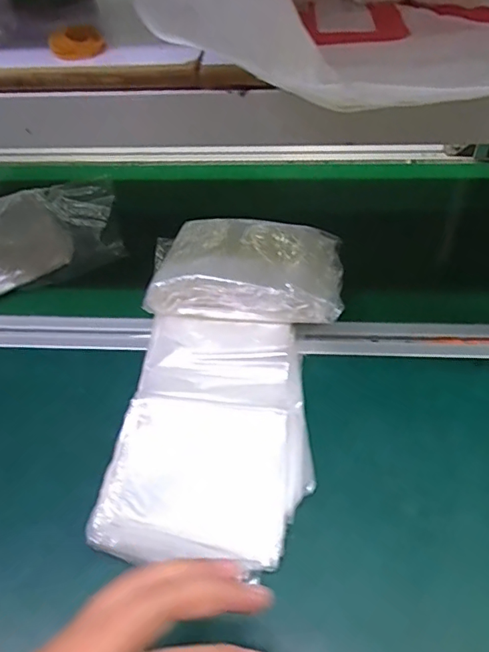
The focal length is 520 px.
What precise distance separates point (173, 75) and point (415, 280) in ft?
1.93

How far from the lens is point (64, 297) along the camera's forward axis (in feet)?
1.79

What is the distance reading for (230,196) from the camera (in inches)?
23.71

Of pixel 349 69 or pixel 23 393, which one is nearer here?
pixel 349 69

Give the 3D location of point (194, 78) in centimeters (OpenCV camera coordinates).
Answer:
(-3.2, -15.9, 33.2)

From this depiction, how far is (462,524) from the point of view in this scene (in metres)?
0.35

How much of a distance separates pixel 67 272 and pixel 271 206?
259mm

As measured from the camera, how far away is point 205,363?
444 millimetres

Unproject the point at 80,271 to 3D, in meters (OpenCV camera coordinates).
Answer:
(-0.174, -0.058, 0.547)

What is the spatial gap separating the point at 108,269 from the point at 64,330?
82 mm

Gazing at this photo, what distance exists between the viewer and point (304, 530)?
35.0 centimetres

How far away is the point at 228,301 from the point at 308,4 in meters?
0.25

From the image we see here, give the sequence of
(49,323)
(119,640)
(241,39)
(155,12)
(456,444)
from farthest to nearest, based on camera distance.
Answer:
(49,323) → (456,444) → (241,39) → (155,12) → (119,640)

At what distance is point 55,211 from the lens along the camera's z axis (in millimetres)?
552

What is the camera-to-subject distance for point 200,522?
350mm

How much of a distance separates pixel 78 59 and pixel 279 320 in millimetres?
253

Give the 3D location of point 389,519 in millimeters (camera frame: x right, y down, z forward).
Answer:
(100, 134, 356)

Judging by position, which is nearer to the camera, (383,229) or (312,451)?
(312,451)

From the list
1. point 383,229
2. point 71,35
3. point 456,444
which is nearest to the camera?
point 71,35

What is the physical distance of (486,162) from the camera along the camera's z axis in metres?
0.68

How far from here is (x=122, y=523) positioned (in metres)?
0.34

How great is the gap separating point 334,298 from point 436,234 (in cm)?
42.3

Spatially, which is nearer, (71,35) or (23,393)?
(71,35)
